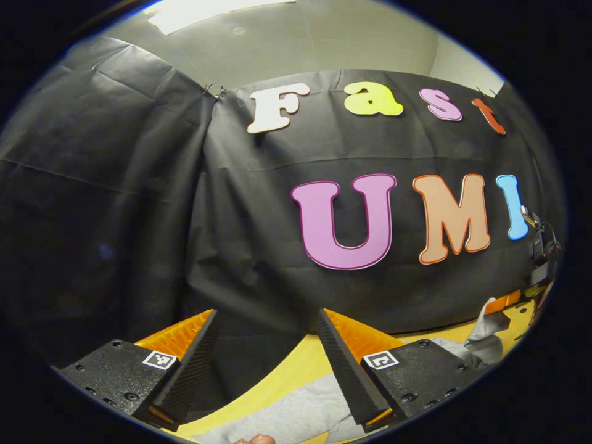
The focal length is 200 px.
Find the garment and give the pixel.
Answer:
[301, 407]

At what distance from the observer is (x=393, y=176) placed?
58.9 centimetres

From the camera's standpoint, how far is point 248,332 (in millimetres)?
653

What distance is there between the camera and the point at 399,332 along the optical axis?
554 millimetres

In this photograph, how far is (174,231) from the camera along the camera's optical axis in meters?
0.573

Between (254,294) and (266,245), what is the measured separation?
0.220m

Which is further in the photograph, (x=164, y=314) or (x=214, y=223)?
(x=214, y=223)

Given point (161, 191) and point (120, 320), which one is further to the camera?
point (161, 191)

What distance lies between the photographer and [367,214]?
1.920ft

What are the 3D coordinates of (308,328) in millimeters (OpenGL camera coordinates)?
(62, -461, -652)

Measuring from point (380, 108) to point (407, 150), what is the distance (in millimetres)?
239

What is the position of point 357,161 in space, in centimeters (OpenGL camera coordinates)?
(21.5, 23.1, -62.7)

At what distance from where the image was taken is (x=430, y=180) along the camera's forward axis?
1.771ft

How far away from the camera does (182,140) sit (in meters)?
0.599

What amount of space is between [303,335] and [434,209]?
2.269 feet

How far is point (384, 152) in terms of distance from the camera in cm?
60.5

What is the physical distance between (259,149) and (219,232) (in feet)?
1.309
